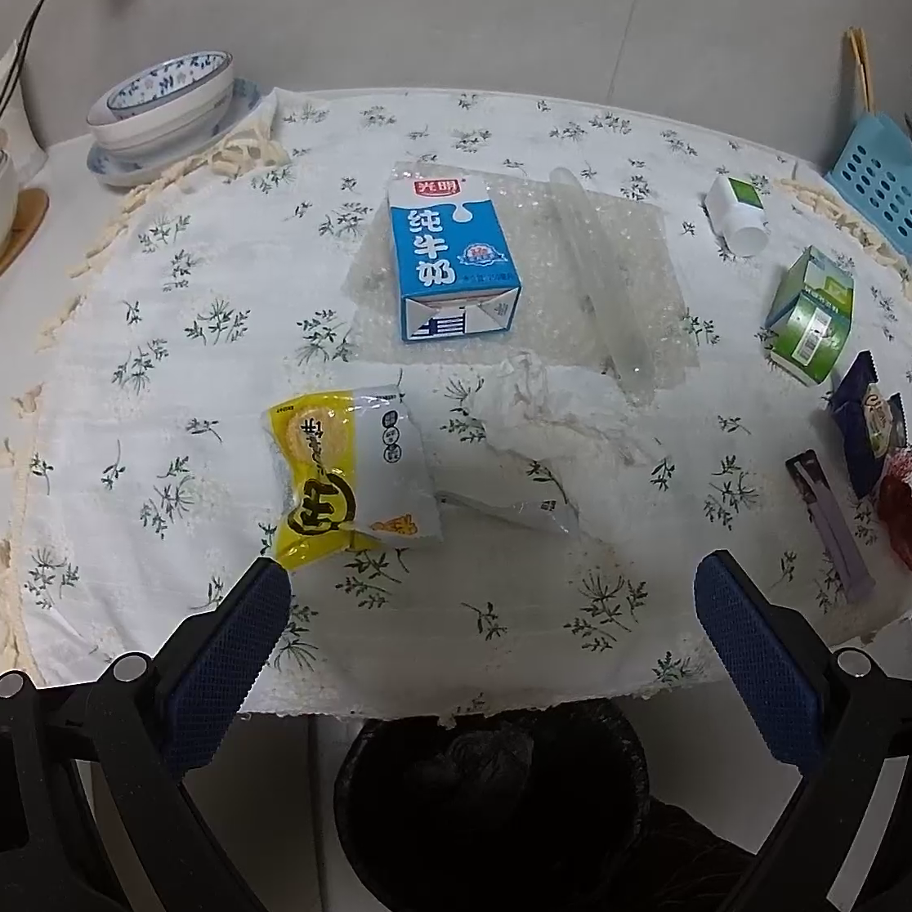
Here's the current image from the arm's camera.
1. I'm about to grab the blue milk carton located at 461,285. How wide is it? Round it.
about 0.06 m
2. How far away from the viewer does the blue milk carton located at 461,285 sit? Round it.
about 0.26 m
